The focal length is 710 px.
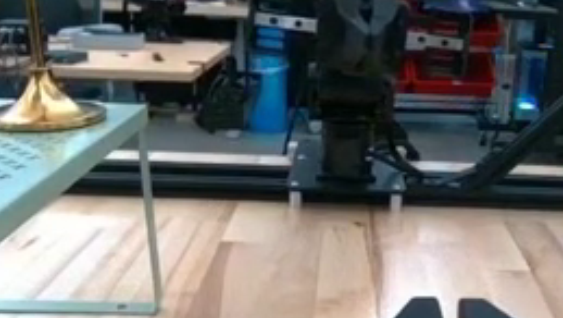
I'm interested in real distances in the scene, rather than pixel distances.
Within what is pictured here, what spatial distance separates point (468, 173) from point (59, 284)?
0.435 meters

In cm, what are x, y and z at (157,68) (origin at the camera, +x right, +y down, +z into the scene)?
(-35.2, -25.9, 216.7)

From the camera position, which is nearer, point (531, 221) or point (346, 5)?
point (346, 5)

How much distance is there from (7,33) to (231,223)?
1670mm

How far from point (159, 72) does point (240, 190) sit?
1.437 meters

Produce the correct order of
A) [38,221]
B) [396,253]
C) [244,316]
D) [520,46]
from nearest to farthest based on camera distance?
[244,316] < [396,253] < [38,221] < [520,46]

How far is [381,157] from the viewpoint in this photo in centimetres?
77.3

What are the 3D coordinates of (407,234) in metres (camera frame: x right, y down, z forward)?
(0.123, 0.073, 0.671)

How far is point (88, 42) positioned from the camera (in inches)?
94.64

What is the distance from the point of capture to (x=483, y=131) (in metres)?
3.602

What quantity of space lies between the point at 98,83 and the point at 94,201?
59.25 inches

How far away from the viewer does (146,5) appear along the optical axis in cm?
283.1

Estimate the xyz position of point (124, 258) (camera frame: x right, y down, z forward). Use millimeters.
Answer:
(-129, 85, 613)

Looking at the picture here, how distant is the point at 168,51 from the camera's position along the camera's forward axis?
8.041ft

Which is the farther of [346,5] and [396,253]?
[396,253]

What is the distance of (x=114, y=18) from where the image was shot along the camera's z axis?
10.117 ft

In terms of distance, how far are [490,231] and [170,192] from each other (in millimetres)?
341

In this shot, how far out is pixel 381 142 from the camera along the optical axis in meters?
0.772

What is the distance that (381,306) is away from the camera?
526 millimetres

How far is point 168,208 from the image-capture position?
0.738 m

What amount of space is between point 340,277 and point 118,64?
1738 millimetres

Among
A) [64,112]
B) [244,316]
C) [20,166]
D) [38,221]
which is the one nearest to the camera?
[20,166]
